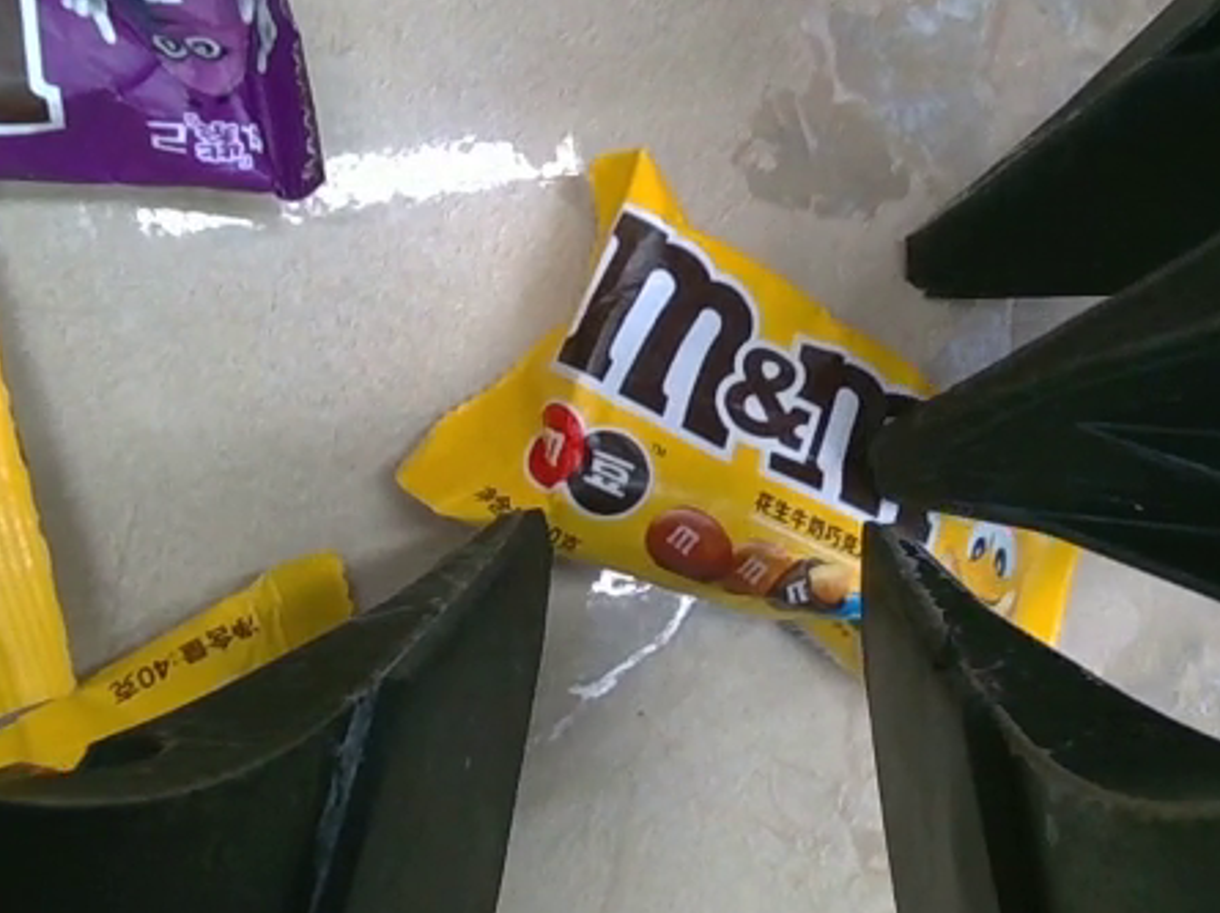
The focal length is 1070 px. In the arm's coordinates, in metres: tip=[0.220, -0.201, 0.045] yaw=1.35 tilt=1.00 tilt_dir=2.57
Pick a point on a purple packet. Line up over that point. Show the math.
Purple packet: at (58, 4)
Spot straight below the gripper: (668, 540)
Error right in the image ≈ -0.079 m
Error up in the image ≈ 0.065 m
Image right, in the arm's axes = (cos(yaw), sin(yaw)) = (cos(1.35), sin(1.35)) = (0.219, 0.976)
Image up, in the arm's axes = (-sin(yaw), cos(yaw)) = (-0.976, 0.219)
Move = error right × image right + error up × image up = -0.079 × (0.219, 0.976) + 0.065 × (-0.976, 0.219) = (-0.081, -0.063) m
Goal = tip + move = (0.220, -0.201) + (-0.081, -0.063) = (0.139, -0.264) m
Distance to move = √((-0.081)² + (-0.063)²) = 0.103 m
Lined up already (within 0.02 m)? 0.103 ≥ 0.02, so no
